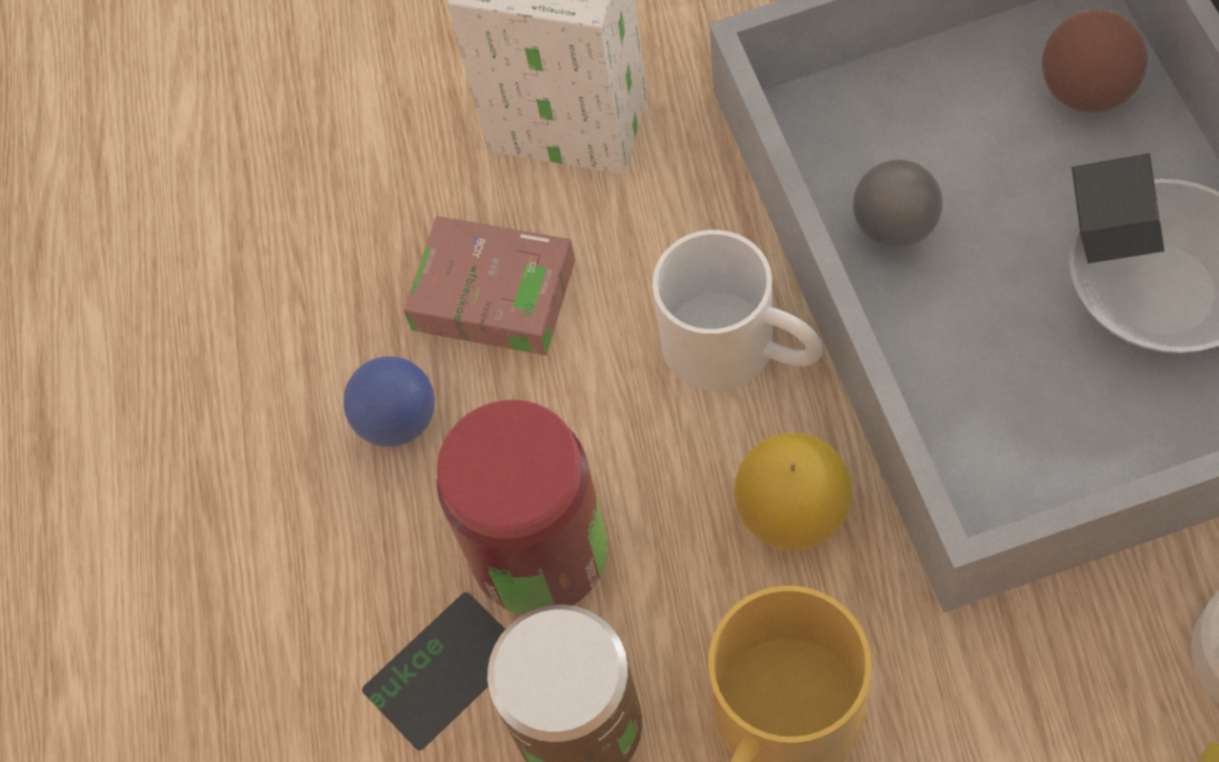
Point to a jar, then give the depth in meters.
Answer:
(522, 505), 0.924 meters

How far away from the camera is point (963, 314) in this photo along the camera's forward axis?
3.608 ft

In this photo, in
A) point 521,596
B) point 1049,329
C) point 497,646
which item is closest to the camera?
point 497,646

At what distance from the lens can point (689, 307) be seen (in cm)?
112.0

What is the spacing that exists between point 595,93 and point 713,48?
0.098 m

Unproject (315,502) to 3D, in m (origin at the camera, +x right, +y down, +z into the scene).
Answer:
(-0.184, 0.076, 1.087)

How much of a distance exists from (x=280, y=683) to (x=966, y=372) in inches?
18.08

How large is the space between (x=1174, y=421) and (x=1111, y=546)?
0.098 meters

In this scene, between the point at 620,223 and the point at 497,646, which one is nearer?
the point at 497,646

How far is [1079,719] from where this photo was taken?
0.982 m

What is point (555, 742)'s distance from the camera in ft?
2.949

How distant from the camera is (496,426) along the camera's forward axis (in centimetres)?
94.7

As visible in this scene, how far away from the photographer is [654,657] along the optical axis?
1022 mm

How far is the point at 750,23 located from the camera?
1128 millimetres

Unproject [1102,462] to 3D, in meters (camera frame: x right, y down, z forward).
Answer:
(0.297, 0.049, 1.047)

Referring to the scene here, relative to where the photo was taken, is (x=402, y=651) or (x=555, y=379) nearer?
(x=402, y=651)

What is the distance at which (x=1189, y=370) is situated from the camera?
1.068 metres

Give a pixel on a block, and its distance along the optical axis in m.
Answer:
(1117,209), 1.027 m

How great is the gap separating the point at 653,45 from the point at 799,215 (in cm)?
22.6
